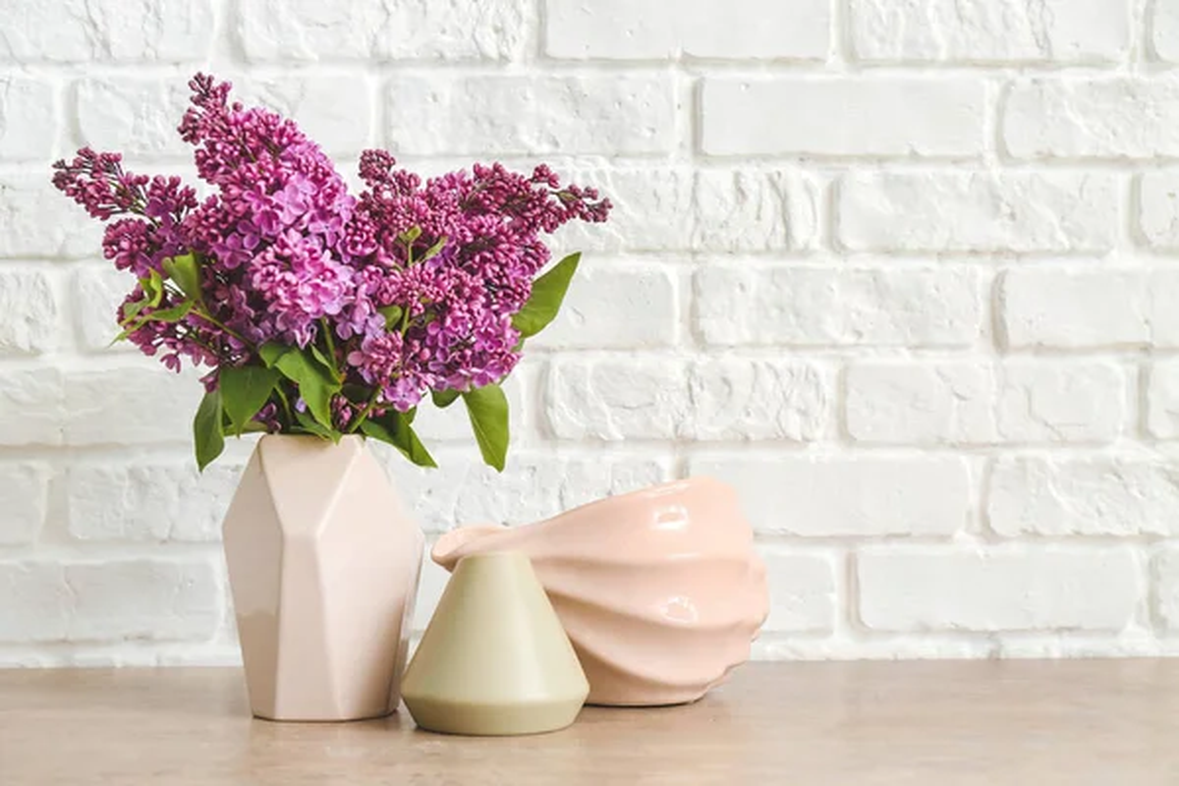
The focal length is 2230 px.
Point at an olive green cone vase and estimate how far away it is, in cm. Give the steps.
Pixel: (494, 655)
Edges: (492, 735), (498, 553)
Size in the image = √((498 - 492)² + (735 - 553)²) = 182 px
True size ≈ 11.7 cm
Distance = focal length · true size / size in the image = 2230 · 11.7 / 182 = 143.4 cm
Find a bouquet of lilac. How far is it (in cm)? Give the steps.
Pixel: (329, 280)
Edges: (54, 181), (549, 319)
Size in the image = √((549 - 54)² + (319 - 181)²) = 514 px
True size ≈ 33.8 cm
Distance = focal length · true size / size in the image = 2230 · 33.8 / 514 = 146.6 cm
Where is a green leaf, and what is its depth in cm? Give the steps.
Pixel: (547, 297)
Edges: (521, 336), (576, 254)
Size in the image = √((576 - 521)² + (336 - 254)²) = 99 px
True size ≈ 6.9 cm
Distance = focal length · true size / size in the image = 2230 · 6.9 / 99 = 155.4 cm
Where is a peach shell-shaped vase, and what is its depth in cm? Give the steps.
Pixel: (645, 588)
Edges: (449, 533), (763, 619)
Size in the image = √((763 - 449)² + (619 - 533)²) = 326 px
True size ≈ 22.4 cm
Distance = focal length · true size / size in the image = 2230 · 22.4 / 326 = 153.2 cm
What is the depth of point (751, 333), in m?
1.83
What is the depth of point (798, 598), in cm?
181.3
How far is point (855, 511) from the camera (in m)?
1.82
